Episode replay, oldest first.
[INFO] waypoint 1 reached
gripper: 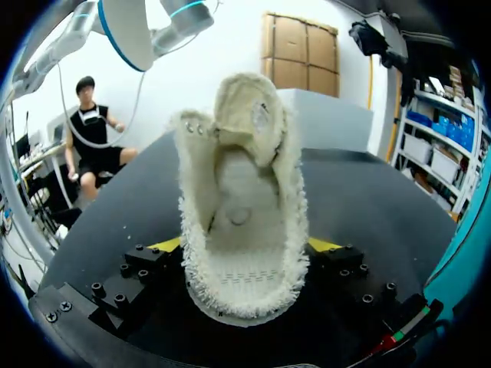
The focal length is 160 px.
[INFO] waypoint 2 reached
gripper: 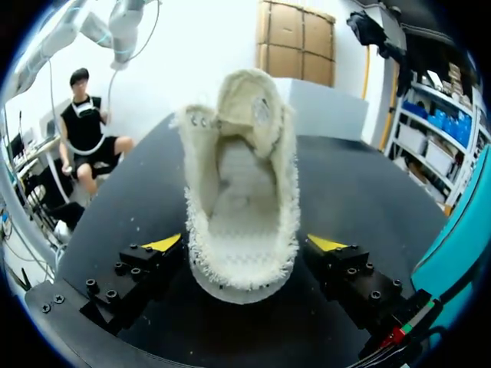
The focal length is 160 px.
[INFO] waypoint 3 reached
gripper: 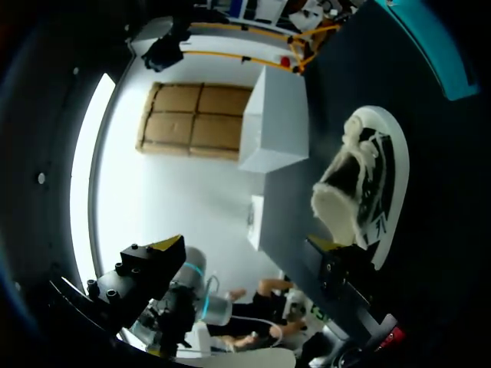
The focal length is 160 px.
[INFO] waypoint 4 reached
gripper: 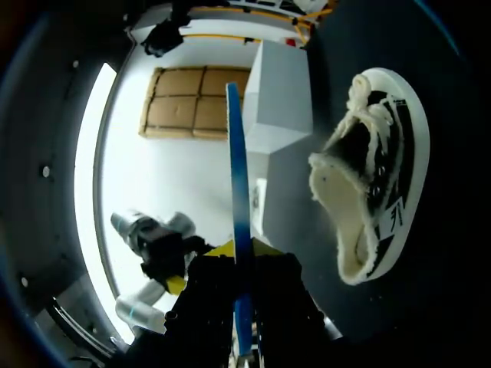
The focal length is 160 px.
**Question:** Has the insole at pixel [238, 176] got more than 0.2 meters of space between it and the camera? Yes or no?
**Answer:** no

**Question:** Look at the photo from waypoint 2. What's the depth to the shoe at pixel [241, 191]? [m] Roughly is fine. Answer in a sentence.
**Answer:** The estimated depth of the shoe at pixel [241, 191] from the camera is 0.17 meters.

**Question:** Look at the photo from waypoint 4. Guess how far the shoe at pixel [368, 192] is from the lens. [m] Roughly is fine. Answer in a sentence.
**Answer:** The image puts the shoe at pixel [368, 192] at a depth of 0.09 meters.

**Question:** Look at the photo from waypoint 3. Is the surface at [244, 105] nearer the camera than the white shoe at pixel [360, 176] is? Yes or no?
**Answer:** no

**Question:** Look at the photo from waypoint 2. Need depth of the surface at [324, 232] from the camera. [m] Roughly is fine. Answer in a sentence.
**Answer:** The surface at [324, 232] has a depth from the camera of 0.14 meters.

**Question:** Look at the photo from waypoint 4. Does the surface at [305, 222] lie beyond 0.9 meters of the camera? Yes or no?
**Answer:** no

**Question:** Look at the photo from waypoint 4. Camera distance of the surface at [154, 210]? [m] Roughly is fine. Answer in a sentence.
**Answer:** The camera is separated from the surface at [154, 210] by 1.47 meters.

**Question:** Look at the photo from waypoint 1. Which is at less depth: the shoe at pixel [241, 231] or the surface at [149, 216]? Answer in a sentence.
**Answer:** When the shoe at pixel [241, 231] and the surface at [149, 216] are compared by distance to the camera, the closer is the shoe at pixel [241, 231].

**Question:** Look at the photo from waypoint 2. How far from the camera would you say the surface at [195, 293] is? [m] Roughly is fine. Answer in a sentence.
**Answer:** The scene depth at the surface at [195, 293] is 0.09 meters.

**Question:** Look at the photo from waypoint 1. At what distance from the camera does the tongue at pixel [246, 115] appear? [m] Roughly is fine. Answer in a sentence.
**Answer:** Along the camera's viewing axis, the tongue at pixel [246, 115] is 0.14 meters out.

